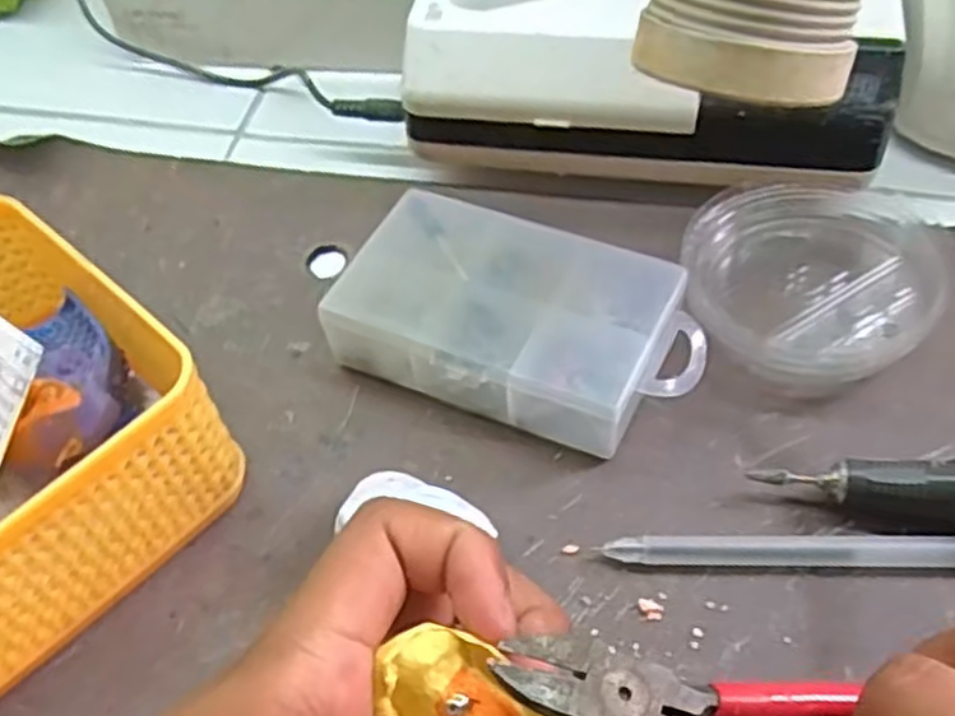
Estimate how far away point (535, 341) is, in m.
0.315
